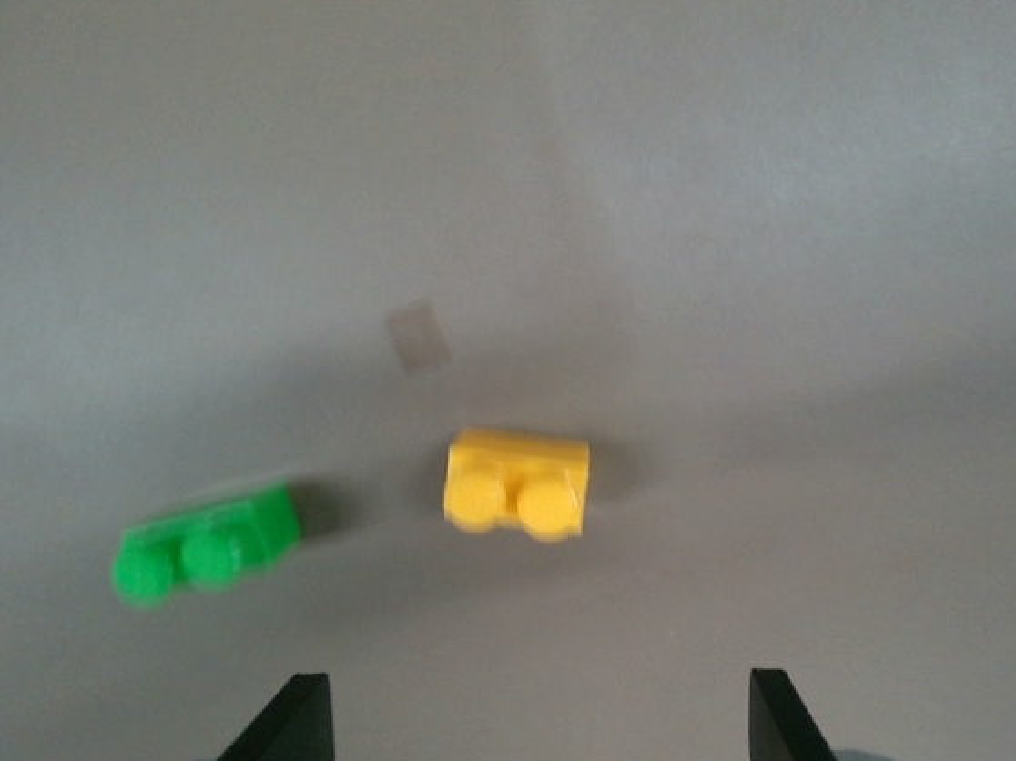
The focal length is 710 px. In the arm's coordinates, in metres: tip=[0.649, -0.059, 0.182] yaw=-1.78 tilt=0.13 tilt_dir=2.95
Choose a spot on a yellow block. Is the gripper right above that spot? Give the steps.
Yellow block: pixel (516, 481)
Spot straight below the gripper: (563, 490)
Error right in the picture ≈ -0.022 m
Error up in the picture ≈ 0.001 m
Picture right, in the arm's axes = (cos(yaw), sin(yaw)) = (cos(-1.78), sin(-1.78)) = (-0.208, -0.978)
Picture up, in the arm's axes = (-sin(yaw), cos(yaw)) = (0.978, -0.208)
Move = error right × picture right + error up × picture up = -0.022 × (-0.208, -0.978) + 0.001 × (0.978, -0.208) = (0.006, 0.021) m
Goal = tip + move = (0.649, -0.059) + (0.006, 0.021) = (0.655, -0.038) m
Distance to move = √(0.006² + 0.021²) = 0.022 m
Lined up (within 0.02 m)? 0.022 ≥ 0.02, so no
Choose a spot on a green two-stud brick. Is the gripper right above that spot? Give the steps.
Green two-stud brick: pixel (204, 547)
Spot straight below the gripper: (563, 490)
Error right in the picture ≈ -0.157 m
Error up in the picture ≈ -0.022 m
Picture right, in the arm's axes = (cos(yaw), sin(yaw)) = (cos(-1.78), sin(-1.78)) = (-0.208, -0.978)
Picture up, in the arm's axes = (-sin(yaw), cos(yaw)) = (0.978, -0.208)
Move = error right × picture right + error up × picture up = -0.157 × (-0.208, -0.978) + (-0.022) × (0.978, -0.208) = (0.011, 0.158) m
Goal = tip + move = (0.649, -0.059) + (0.011, 0.158) = (0.660, 0.099) m
Distance to move = √(0.011² + 0.158²) = 0.158 m
Lined up (within 0.02 m)? 0.158 ≥ 0.02, so no
